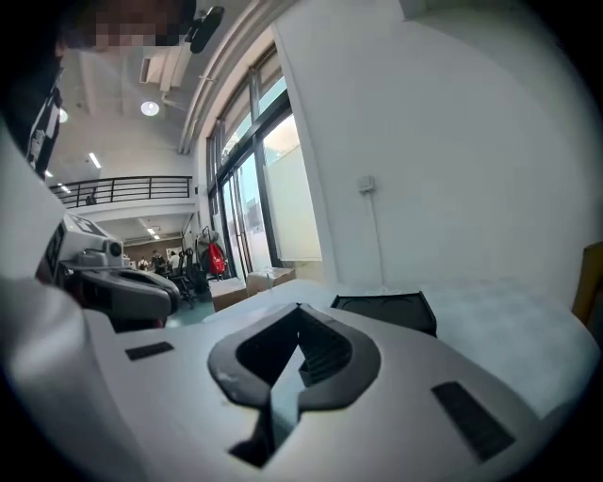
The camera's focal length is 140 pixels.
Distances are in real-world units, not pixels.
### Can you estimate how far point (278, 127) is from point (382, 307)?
Straight-line distance, point (382, 307) to point (278, 127): 6.8 feet.

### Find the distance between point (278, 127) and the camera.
Measured from the camera, point (278, 127) is 5.1 feet away.

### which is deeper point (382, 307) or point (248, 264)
Of the pair point (382, 307) and point (248, 264), the one farther out is point (248, 264).

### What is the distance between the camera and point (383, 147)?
The camera sees point (383, 147) at a depth of 2.0 feet.

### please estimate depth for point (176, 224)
The image puts point (176, 224) at a depth of 13.1 feet.

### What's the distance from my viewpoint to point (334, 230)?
The camera sees point (334, 230) at a depth of 2.9 feet.

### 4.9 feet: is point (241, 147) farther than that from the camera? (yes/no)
yes

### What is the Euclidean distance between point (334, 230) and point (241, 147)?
Point (334, 230) and point (241, 147) are 6.8 feet apart.

